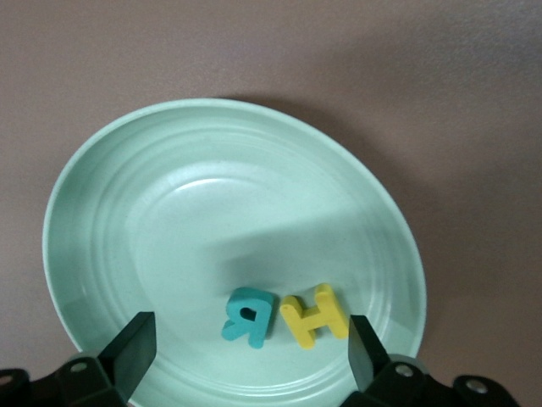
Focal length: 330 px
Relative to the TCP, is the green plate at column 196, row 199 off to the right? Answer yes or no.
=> No.
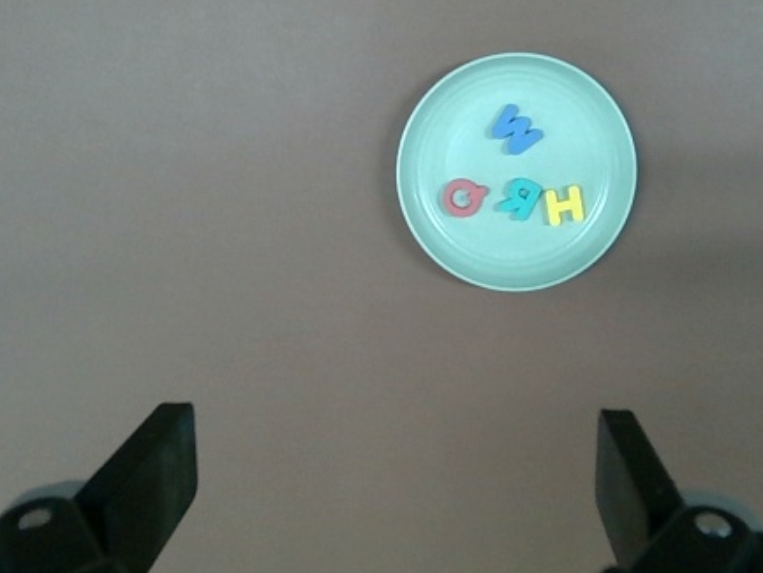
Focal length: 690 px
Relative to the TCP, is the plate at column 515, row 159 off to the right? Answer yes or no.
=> Yes.
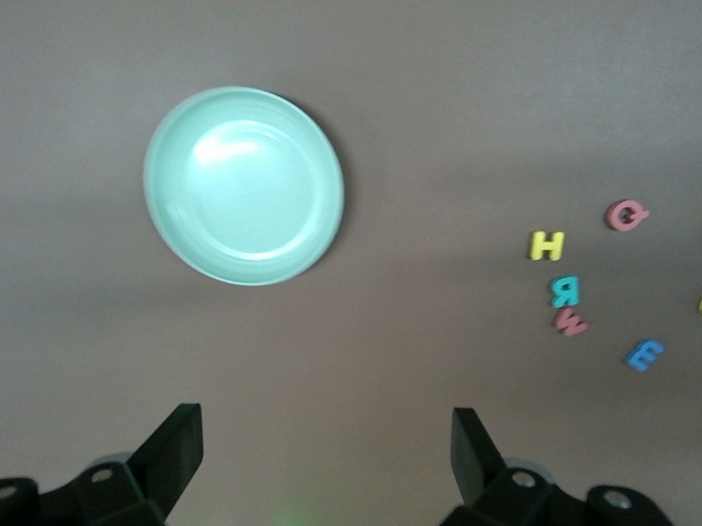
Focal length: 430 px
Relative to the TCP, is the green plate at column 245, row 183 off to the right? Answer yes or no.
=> No.
